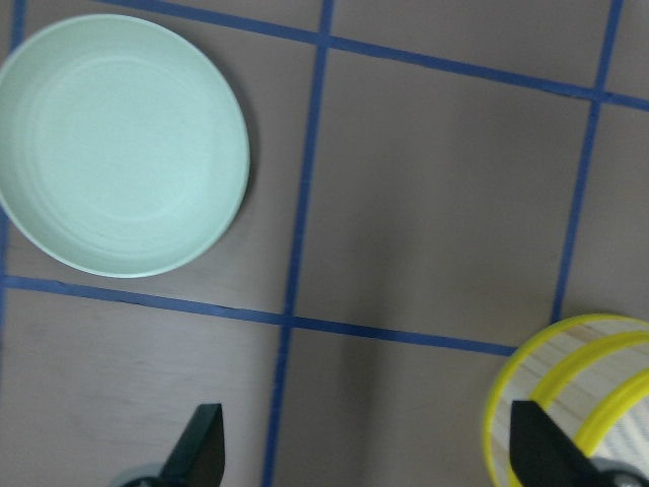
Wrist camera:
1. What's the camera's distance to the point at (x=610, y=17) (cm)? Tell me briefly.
Relative to the camera, the point at (x=610, y=17) sits at a depth of 41.8 cm.
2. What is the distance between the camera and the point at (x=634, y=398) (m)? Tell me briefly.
Relative to the camera, the point at (x=634, y=398) sits at a depth of 0.332 m.
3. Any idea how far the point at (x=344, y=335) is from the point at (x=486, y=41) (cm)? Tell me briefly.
Straight-line distance, the point at (x=344, y=335) to the point at (x=486, y=41): 30.0 cm.
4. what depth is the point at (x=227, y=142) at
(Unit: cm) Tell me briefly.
Looking through the camera, the point at (x=227, y=142) is about 43.4 cm away.
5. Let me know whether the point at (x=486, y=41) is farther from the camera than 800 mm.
Nope
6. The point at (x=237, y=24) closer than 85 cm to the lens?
Yep
